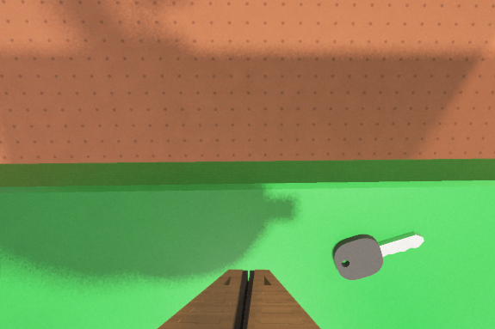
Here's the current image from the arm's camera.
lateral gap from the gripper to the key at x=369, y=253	5.3 centimetres to the right
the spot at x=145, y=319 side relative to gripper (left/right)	Left
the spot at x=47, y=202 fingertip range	10.3 centimetres
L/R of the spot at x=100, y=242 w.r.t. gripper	Left
